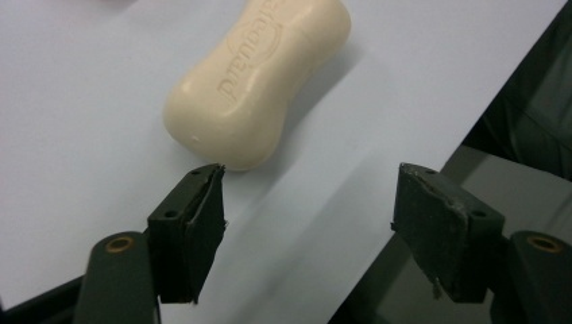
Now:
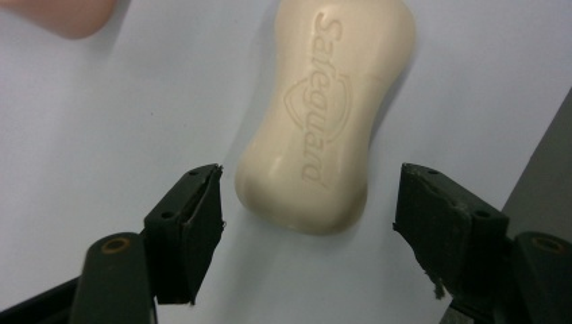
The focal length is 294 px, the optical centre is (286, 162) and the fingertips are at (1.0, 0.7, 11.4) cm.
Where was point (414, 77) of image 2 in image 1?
[351, 77]
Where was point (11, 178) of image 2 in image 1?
out of view
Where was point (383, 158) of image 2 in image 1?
[315, 136]
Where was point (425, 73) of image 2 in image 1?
[361, 76]
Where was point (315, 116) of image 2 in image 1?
[246, 47]
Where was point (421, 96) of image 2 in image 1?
[355, 92]
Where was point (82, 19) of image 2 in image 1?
out of view
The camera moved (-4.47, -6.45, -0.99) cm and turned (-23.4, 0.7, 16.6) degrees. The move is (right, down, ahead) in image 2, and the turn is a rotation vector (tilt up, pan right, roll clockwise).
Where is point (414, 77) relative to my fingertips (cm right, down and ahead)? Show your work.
In image 1: (351, 77)
Lens distortion: small
With the camera's turn undone = (351, 77) rotated by (23.4, -0.7, -16.6) degrees = (309, -99)
Parallax in y = -99 − 77 = -176 px
Pixels from centre = -99 − 162 = -261 px
Depth = (focal length × move down − pixels from centre × move ahead) ÷ parallax = (294 × (-6.45) − (-261) × (-0.99)) ÷ (-176) = (-1896.3 − 258.39) ÷ (-176) = -2154.69 ÷ (-176) = 12.2 cm
Right of the camera = (x − centre x) × depth ÷ focal length = (414 − 286) × 12.2 ÷ 294 = 5.3 cm
Down from the camera = (y − centre y) × depth ÷ focal length = (77 − 162) × 12.2 ÷ 294 = -3.5 cm
Offset = (right, down, depth) − fingertips = (5.3, -3.5, 12.2) − (1.0, 0.7, 11.4) = (4.3, -4.2, 0.8) cm
Between the fingers? no
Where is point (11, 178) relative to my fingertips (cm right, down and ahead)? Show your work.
In image 1: out of view, so can't triangulate
Estimated depth ≈ 14.5 cm
Right of the camera = (x − centre x) × depth ÷ focal length = (11 − 286) × 14.5 ÷ 294 = -13.6 cm
Down from the camera = (y − centre y) × depth ÷ focal length = (178 − 162) × 14.5 ÷ 294 = 0.8 cm
Offset = (right, down, depth) − fingertips = (-13.6, 0.8, 14.5) − (1.0, 0.7, 11.4) = (-14.6, 0.1, 3.1) cm
Between the fingers? no
